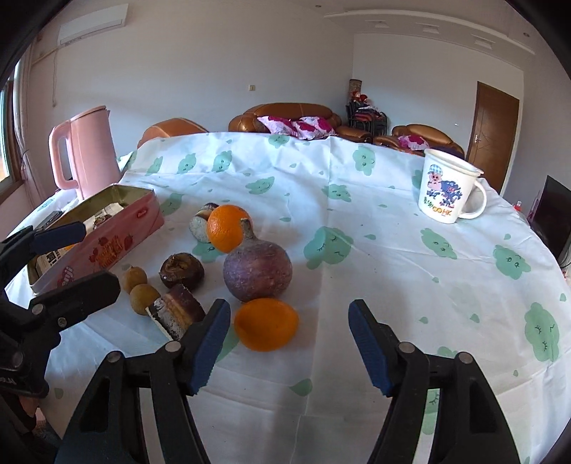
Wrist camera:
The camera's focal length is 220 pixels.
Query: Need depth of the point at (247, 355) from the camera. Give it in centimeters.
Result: I'd say 12.9 centimeters.
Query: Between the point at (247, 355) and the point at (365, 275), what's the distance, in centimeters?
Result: 12.2 centimeters
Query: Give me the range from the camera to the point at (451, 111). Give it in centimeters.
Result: Somewhere near 248.4 centimeters.
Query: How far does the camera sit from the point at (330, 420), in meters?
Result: 0.092 meters from the camera.
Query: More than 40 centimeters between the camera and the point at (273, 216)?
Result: no
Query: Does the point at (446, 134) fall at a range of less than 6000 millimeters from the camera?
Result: yes
